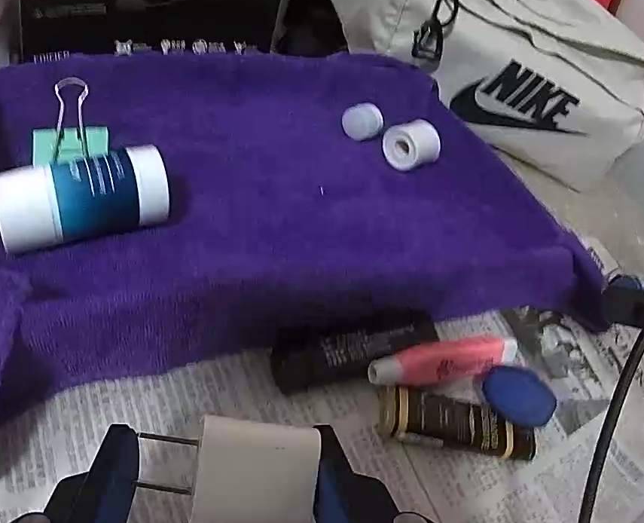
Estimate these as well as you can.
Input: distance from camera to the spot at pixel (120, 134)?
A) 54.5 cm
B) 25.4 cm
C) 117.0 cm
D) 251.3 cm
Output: B
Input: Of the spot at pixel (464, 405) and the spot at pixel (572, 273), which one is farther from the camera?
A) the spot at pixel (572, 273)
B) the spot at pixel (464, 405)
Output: A
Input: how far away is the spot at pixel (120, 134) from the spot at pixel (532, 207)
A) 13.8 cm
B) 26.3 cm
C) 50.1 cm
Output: B
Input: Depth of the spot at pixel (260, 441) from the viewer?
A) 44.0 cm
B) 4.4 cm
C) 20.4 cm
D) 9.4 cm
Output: D
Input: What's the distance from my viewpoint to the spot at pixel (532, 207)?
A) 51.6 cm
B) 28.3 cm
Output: B
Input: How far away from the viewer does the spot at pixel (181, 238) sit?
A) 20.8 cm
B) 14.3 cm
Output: A
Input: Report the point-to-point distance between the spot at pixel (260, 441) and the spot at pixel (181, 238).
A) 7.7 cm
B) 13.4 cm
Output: B
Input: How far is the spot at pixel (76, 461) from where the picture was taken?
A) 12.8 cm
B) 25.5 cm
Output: A
